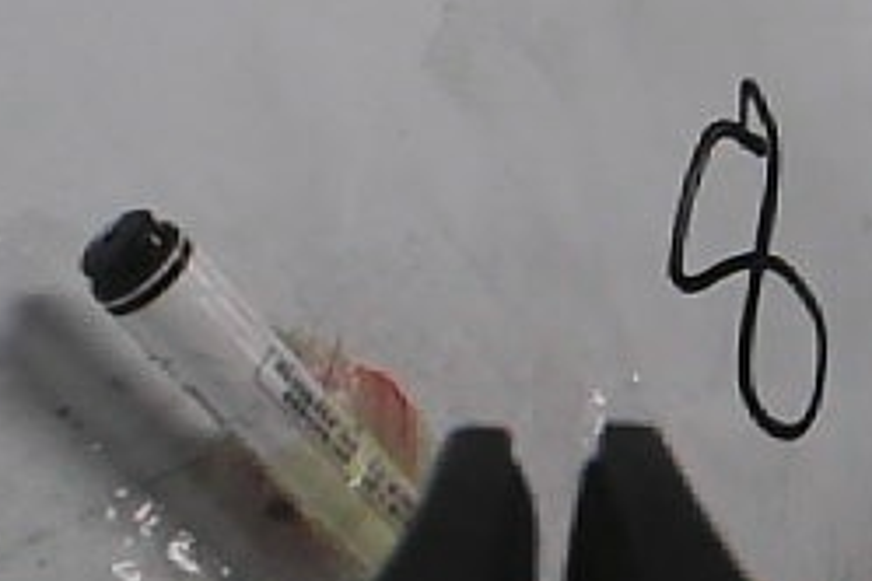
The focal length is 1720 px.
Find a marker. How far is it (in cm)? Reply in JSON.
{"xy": [197, 330], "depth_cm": 25.8}
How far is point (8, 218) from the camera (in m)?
0.263
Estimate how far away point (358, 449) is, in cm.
28.1
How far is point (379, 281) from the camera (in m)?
0.315
